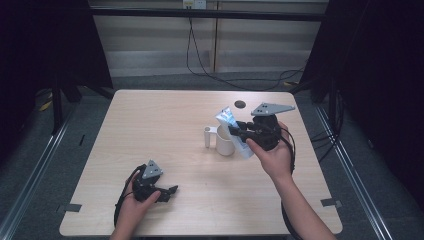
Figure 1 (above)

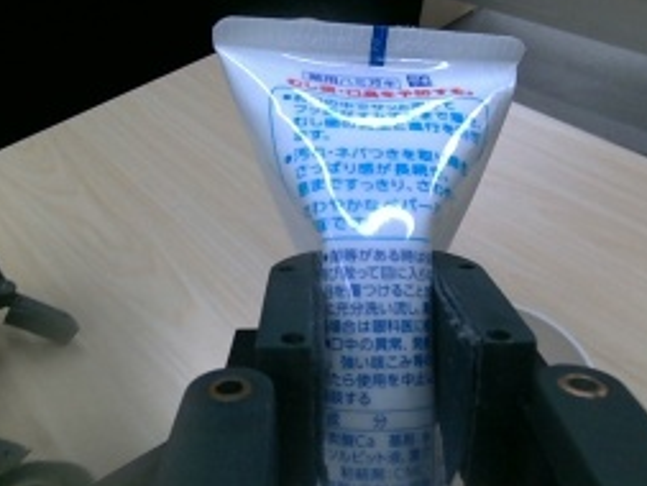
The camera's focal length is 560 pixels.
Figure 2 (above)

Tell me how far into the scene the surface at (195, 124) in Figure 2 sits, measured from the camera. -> 523 mm
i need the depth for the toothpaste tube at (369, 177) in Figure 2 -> 104 mm
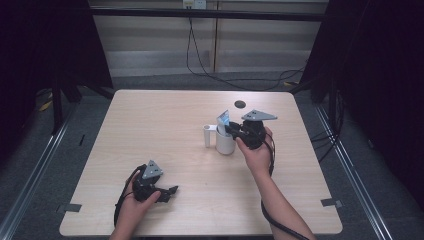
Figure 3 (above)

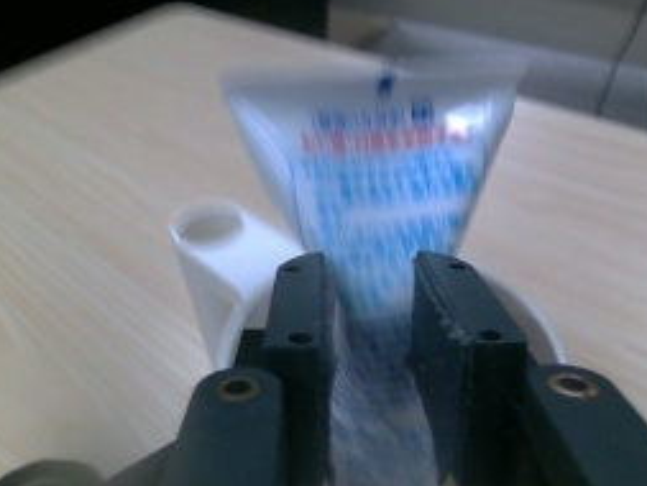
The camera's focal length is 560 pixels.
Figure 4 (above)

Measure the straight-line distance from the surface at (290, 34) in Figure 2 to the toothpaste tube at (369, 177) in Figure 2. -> 38 mm
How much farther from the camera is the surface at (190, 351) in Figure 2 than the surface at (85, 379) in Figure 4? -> 95 mm
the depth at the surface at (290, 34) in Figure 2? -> 118 mm
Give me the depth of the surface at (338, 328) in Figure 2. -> 94 mm
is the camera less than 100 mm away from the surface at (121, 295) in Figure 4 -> No
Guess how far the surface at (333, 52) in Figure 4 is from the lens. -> 482 mm
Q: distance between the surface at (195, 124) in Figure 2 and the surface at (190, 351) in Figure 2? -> 258 mm
